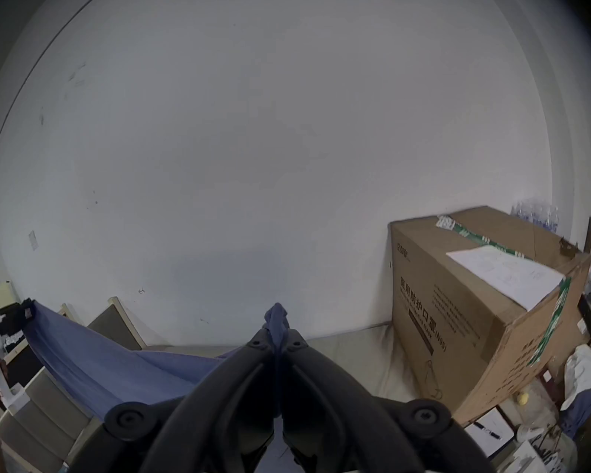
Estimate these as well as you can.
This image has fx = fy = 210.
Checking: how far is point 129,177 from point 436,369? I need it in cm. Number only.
136.6
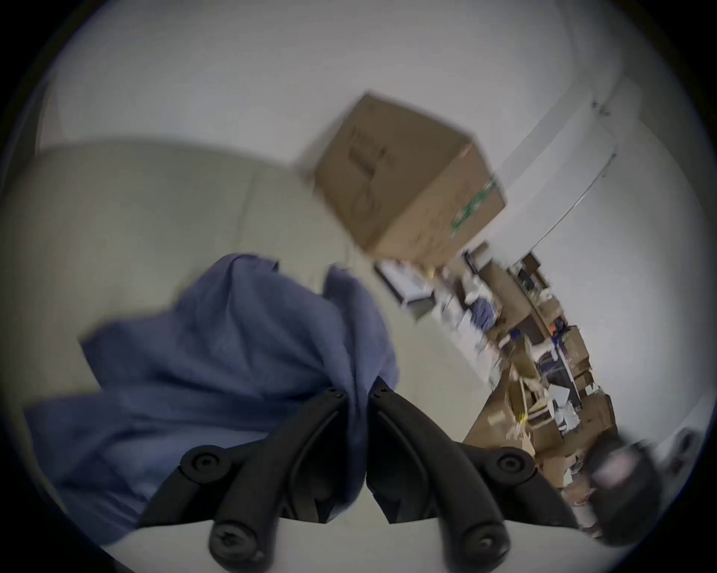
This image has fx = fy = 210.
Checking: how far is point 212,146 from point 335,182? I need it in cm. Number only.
52.2
